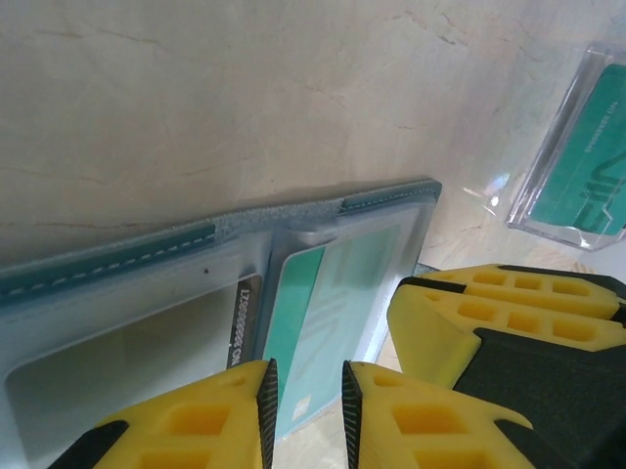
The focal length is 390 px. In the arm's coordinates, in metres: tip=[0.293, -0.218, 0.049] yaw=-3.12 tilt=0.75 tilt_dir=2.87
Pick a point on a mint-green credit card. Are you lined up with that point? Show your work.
Mint-green credit card: pixel (329, 287)
Spot straight below the gripper: (261, 332)
Offset right in the image ≈ 0.025 m
Offset up in the image ≈ 0.000 m
Image right, in the arm's axes = (cos(yaw), sin(yaw)) = (cos(-3.12), sin(-3.12)) = (-1.000, -0.022)
Image up, in the arm's axes = (-sin(yaw), cos(yaw)) = (0.022, -1.000)
Move = offset right × image right + offset up × image up = 0.025 × (-1.000, -0.022) + 0.000 × (0.022, -1.000) = (-0.025, -0.001) m
New position = tip + move = (0.293, -0.218) + (-0.025, -0.001) = (0.268, -0.219) m
Distance to move = √((-0.025)² + (-0.001)²) = 0.025 m
Lined up (within 0.02 m)? 0.025 ≥ 0.02, so no
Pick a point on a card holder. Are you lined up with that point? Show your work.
Card holder: pixel (110, 326)
Spot straight below the gripper: (261, 332)
Offset right in the image ≈ -0.032 m
Offset up in the image ≈ 0.027 m
Image right, in the arm's axes = (cos(yaw), sin(yaw)) = (cos(-3.12), sin(-3.12)) = (-1.000, -0.022)
Image up, in the arm's axes = (-sin(yaw), cos(yaw)) = (0.022, -1.000)
Move = offset right × image right + offset up × image up = -0.032 × (-1.000, -0.022) + 0.027 × (0.022, -1.000) = (0.033, -0.026) m
New position = tip + move = (0.293, -0.218) + (0.033, -0.026) = (0.326, -0.244) m
Distance to move = √(0.033² + (-0.026)²) = 0.042 m
Lined up (within 0.02 m)? 0.042 ≥ 0.02, so no
